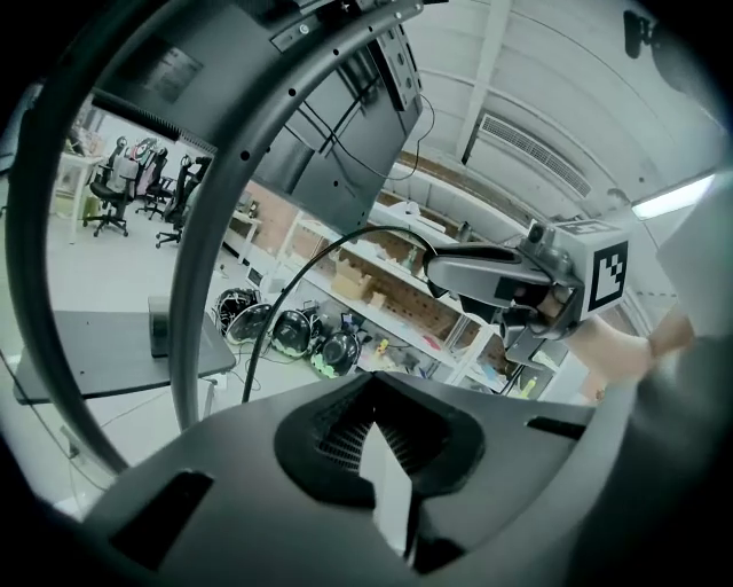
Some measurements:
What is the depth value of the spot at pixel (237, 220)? 257.2 cm.
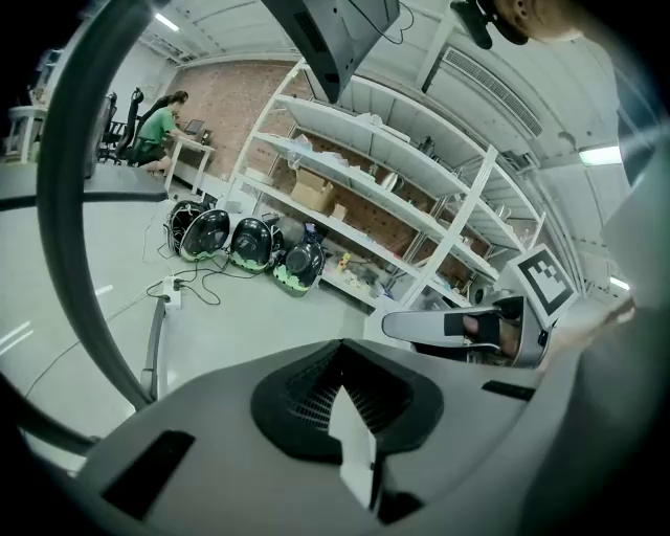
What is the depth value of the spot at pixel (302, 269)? 109.9 cm.
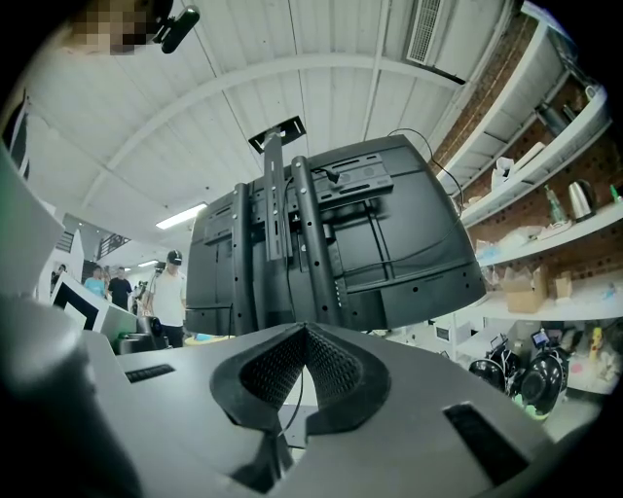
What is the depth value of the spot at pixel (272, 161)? 48.0 cm.
